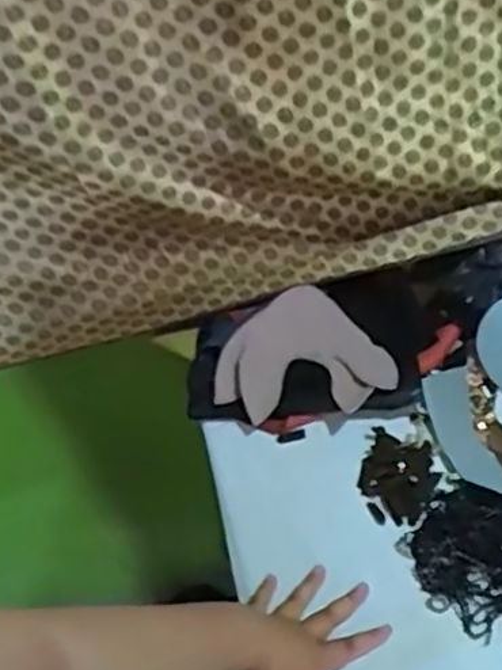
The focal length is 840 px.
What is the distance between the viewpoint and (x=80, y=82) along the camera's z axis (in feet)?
2.822

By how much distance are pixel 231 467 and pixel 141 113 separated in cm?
35.5

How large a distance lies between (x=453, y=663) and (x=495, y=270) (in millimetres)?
438

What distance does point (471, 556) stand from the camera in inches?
29.50

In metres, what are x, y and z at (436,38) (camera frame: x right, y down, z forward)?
(0.186, -0.284, 0.880)

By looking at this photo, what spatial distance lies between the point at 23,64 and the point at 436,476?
0.539 meters

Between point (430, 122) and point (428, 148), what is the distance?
2.6cm

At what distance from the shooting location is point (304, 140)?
92.6 centimetres

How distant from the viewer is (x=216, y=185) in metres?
0.969

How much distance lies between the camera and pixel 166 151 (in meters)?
0.924

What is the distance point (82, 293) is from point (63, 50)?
30.1 centimetres

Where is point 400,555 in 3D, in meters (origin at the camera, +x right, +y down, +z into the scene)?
(0.144, 0.211, 0.774)

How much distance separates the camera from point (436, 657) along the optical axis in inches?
27.62

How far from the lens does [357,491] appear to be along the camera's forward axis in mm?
822

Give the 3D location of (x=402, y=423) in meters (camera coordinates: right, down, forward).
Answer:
(0.162, 0.096, 0.880)

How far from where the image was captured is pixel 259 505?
32.31 inches

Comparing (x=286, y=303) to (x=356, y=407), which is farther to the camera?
(x=286, y=303)

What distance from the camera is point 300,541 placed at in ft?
2.577

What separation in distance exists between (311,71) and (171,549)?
2.766 ft
